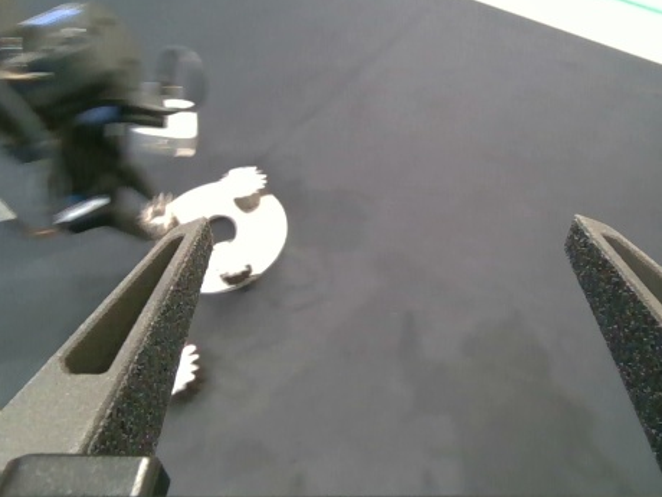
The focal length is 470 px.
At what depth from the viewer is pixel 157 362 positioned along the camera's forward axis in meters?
0.089

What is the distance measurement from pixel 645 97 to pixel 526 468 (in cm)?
49.3

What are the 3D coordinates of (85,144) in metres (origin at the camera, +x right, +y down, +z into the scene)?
(-0.178, -0.075, 0.345)

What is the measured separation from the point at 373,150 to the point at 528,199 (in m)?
0.189

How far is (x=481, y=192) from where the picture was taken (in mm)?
527

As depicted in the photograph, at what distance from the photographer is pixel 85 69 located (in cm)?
31.2

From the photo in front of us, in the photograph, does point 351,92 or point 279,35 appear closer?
point 351,92

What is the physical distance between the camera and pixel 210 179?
1.837 feet

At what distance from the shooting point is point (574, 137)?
55.9cm

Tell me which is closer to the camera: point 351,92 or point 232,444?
point 232,444

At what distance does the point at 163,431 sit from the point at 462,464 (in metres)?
0.262

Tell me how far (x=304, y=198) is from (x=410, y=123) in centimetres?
17.2

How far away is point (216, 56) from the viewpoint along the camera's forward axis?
0.675 meters

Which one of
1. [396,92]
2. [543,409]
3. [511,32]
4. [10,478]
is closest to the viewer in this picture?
[10,478]

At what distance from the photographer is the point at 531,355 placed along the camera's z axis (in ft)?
1.408

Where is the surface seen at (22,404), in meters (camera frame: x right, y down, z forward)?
(-0.048, 0.024, 0.074)

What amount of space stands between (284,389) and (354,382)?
65mm

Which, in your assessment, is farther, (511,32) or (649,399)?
(511,32)

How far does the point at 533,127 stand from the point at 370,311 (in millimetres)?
319

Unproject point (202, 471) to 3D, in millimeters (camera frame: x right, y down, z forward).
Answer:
(-109, 190, 398)

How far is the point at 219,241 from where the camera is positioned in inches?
20.18

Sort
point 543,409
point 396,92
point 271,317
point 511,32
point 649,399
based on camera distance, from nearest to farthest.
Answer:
point 649,399 < point 543,409 < point 271,317 < point 396,92 < point 511,32

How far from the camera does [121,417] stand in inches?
2.97
